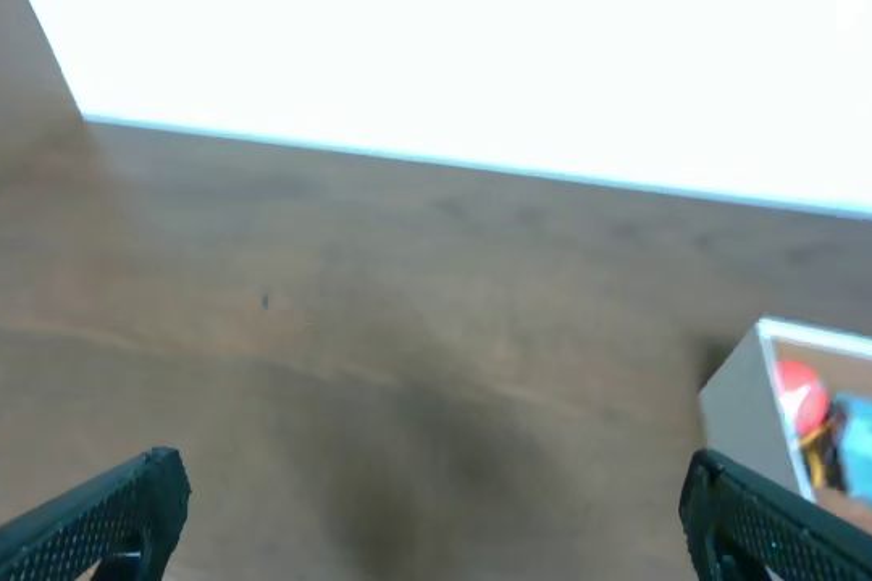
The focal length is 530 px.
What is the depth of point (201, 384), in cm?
43.5
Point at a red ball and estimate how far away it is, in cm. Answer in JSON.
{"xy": [801, 389], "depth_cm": 36.9}
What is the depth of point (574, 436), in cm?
42.5
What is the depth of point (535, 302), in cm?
52.0
